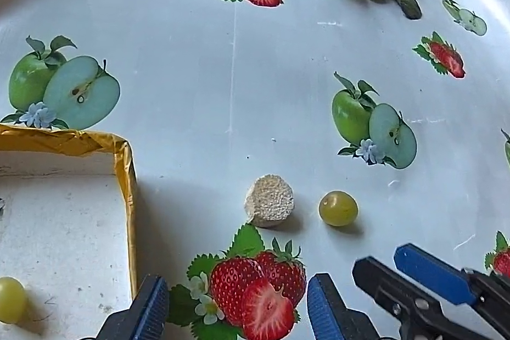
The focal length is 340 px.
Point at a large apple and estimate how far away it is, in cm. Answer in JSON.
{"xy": [81, 95], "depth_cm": 21.5}
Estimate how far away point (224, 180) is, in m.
0.221
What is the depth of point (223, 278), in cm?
19.6
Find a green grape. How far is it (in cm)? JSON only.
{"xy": [337, 207], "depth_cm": 21.1}
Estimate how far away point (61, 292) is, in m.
0.167
